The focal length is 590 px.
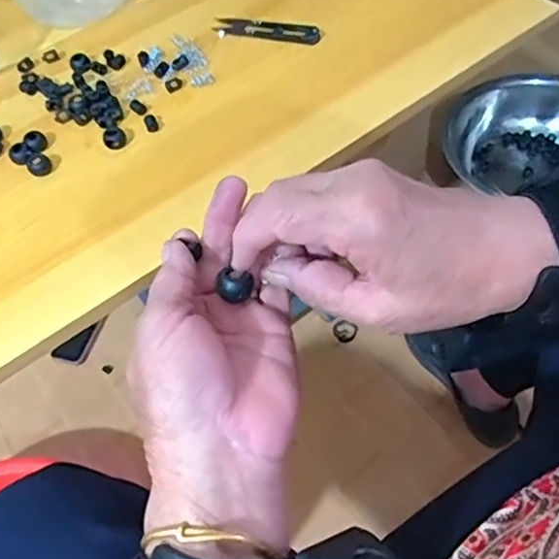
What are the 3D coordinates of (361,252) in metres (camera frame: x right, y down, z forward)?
(0.031, -0.010, 0.223)

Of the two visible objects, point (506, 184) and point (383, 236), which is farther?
point (506, 184)

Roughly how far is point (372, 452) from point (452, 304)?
0.61 m

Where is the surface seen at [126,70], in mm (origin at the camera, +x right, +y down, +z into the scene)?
(-132, -181, 509)

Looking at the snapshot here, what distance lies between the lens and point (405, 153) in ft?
3.45

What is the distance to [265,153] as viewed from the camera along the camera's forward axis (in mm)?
450

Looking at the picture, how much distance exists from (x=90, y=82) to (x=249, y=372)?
1.192 ft

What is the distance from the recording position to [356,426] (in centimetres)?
80.5

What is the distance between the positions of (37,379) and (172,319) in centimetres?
75.7

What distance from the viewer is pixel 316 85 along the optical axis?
1.603 ft

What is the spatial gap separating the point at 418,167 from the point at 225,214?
83.7cm

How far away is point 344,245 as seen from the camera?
223 millimetres

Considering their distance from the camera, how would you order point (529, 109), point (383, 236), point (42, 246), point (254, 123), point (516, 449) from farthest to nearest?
point (529, 109) > point (254, 123) > point (42, 246) > point (516, 449) > point (383, 236)

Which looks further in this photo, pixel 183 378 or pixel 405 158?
pixel 405 158

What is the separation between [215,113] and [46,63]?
17.0 cm

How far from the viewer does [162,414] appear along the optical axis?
0.22m

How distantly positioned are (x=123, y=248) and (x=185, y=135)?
0.11 m

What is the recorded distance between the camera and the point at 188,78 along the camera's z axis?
493 mm

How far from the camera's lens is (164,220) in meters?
0.43

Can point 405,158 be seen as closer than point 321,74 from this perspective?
No

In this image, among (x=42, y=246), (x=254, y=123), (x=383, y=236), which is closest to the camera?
(x=383, y=236)

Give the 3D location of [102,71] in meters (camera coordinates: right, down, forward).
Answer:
(-0.154, -0.181, 0.511)

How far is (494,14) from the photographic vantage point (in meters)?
0.50
